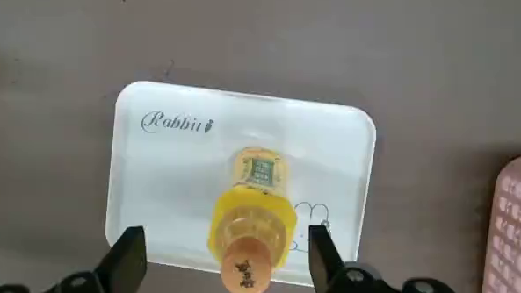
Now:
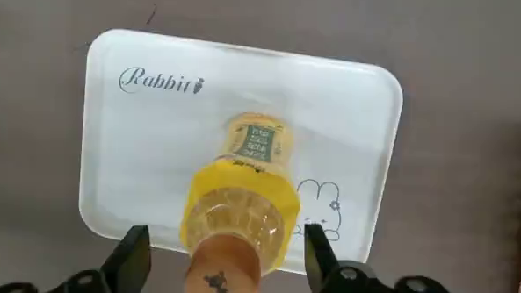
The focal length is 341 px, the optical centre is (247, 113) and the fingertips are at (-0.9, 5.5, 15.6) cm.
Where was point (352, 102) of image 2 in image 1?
[335, 136]
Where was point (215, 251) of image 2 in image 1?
[241, 247]
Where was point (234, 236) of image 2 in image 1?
[253, 237]
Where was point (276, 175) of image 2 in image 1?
[278, 196]
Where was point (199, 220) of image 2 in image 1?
[226, 229]
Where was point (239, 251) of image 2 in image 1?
[258, 246]
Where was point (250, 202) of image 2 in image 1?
[261, 216]
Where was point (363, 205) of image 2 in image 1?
[349, 222]
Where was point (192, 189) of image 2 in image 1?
[218, 208]
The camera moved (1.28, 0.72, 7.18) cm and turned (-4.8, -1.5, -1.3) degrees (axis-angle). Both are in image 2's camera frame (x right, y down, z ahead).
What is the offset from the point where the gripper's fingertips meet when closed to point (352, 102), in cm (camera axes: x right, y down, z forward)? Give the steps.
Same point in image 1: (335, 136)
Lens distortion: small
Corrected for the turn = (335, 136) rotated by (4.8, 1.5, 1.3) degrees = (344, 110)
Disparity in x = 344 − 352 = -8 px, too small to triangulate
Depth by eye ≈ 32.5 cm
Right of the camera = (x − centre x) × depth / focal length = (352 − 247) × 32.5 / 341 = 10.0 cm
Down from the camera = (y − centre y) × depth / focal length = (102 − 113) × 32.5 / 341 = -1.0 cm
Offset = (right, down, depth) − fingertips = (10.0, -1.0, 32.5) − (-0.9, 5.5, 15.6) = (10.9, -6.5, 16.9) cm
Is that point where the fingertips would close? no
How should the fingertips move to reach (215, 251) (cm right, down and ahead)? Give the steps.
Same point in image 1: (241, 247)
Lens distortion: small
Corrected for the turn = (241, 247) rotated by (4.8, 1.5, 1.3) degrees = (247, 215)
Disparity in y = 215 − 251 = -36 px
Pixels from centre = 215 − 113 = 102 px
Depth = (focal length × move down − pixels from centre × move ahead) / disparity = (341 × 0.72 − 102 × 7.18) / (-36) = (245.52 − 732.36) / (-36) = -486.84 / (-36) = 13.5 cm
Right of the camera = (x − centre x) × depth / focal length = (215 − 247) × 13.5 / 341 = -1.3 cm
Down from the camera = (y − centre y) × depth / focal length = (251 − 113) × 13.5 / 341 = 5.5 cm
Offset = (right, down, depth) − fingertips = (-1.3, 5.5, 13.5) − (-0.9, 5.5, 15.6) = (-0.4, 0.0, -2.1) cm
Is that point where the fingertips would close? yes
